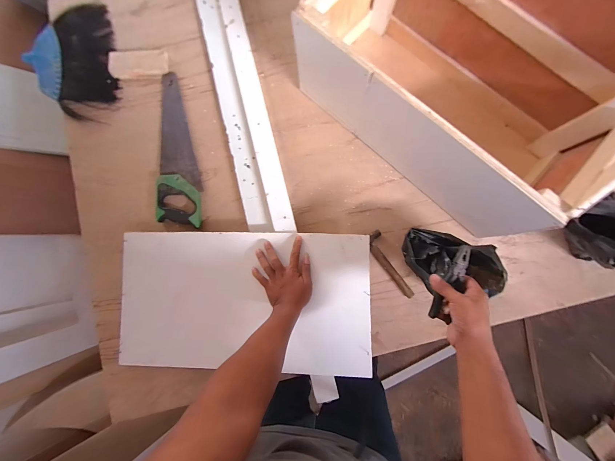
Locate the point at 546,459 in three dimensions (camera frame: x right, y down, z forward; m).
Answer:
(1.037, 0.993, 1.125)

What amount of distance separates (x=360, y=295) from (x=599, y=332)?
1607mm

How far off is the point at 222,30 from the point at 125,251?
0.627m

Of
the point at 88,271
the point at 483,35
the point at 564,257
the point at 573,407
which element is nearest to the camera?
the point at 483,35

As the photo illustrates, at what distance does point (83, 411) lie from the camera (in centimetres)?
93.5

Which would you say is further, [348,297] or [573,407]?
[573,407]

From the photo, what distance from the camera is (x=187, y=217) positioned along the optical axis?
658 millimetres

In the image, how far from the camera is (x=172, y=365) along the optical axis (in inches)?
25.53

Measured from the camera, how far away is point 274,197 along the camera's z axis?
0.650 meters

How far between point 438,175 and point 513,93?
10.50 inches

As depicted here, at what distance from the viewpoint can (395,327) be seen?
2.106 feet

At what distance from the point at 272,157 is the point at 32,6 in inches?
53.50

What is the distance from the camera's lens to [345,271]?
614 millimetres

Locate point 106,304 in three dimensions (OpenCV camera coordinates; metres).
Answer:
(-0.511, 0.189, 0.660)

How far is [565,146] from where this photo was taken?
58.8 cm

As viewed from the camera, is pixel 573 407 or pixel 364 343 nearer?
pixel 364 343

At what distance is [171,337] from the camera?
2.138ft

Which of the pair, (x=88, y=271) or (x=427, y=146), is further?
(x=88, y=271)

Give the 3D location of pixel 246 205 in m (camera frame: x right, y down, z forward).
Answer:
(-0.155, -0.064, 0.658)

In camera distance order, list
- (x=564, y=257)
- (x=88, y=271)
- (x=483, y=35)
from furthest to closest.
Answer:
(x=88, y=271)
(x=564, y=257)
(x=483, y=35)

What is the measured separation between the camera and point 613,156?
442mm

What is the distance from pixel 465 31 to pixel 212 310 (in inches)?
35.26

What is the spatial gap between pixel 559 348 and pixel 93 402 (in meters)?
2.054
